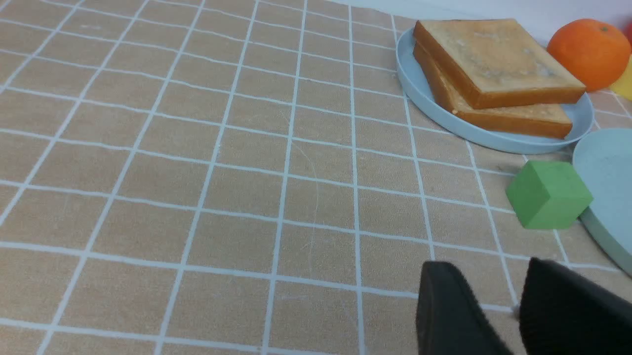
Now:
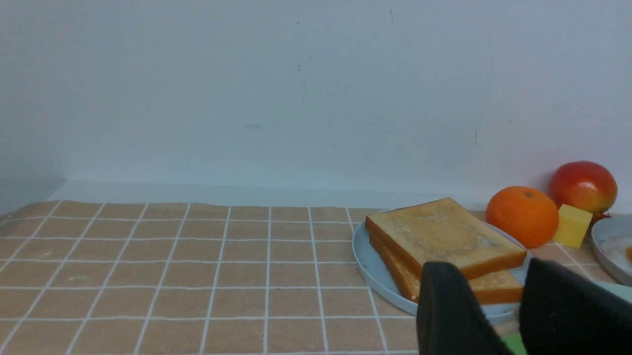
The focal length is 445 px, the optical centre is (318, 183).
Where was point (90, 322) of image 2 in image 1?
[105, 73]
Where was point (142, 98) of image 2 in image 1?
out of view
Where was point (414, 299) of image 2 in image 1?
[455, 113]
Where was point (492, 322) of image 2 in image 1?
[530, 150]
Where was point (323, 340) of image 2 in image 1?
[351, 136]
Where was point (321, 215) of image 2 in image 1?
[363, 17]
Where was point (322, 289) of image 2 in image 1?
[355, 89]
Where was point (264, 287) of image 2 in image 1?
[294, 76]
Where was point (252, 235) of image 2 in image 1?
[283, 22]
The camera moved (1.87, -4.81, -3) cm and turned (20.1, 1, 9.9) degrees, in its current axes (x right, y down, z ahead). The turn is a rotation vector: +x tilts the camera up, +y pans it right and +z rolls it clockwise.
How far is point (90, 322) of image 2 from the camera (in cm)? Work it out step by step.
Match in image 1: (105, 73)
Lens distortion: small
Corrected for the turn = (105, 73) rotated by (-20.1, -1, -9.9) degrees = (95, 269)
Parallax in y = 269 - 322 = -53 px
Pixels from centre = 269 - 183 = 86 px
Depth = (focal length * move down - pixels from centre * move ahead) / parallax = (445 * (-4.81) - 86 * (-3)) / (-53) = (-2140.45 - (-258)) / (-53) = -1882.45 / (-53) = 35.5 cm
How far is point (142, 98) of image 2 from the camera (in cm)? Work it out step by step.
Match in image 1: out of view, so can't triangulate
Depth by eye ≈ 53.2 cm
